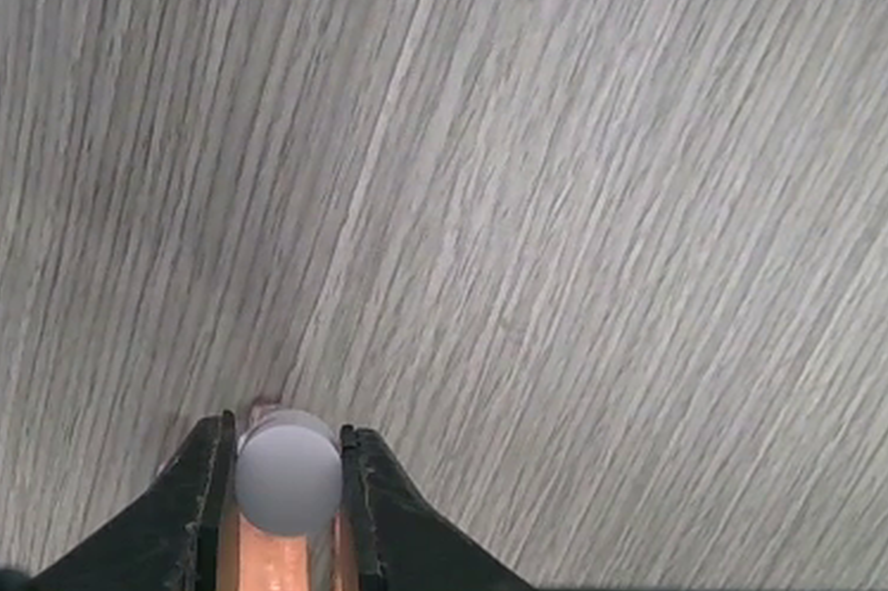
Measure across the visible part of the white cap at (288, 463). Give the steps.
Physical size ≈ 1.9 cm
Edges: (288, 409), (288, 535)
Size in the image = 535 - 409 = 126 px
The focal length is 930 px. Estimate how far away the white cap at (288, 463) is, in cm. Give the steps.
Distance = focal length * physical size / size in the image = 930 * 1.9 / 126 = 14.0 cm
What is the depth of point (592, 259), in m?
0.170
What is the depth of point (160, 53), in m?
0.154
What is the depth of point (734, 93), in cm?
15.8
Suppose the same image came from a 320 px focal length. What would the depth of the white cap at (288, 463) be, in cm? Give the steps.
Distance = focal length * physical size / size in the image = 320 * 1.9 / 126 = 4.8 cm
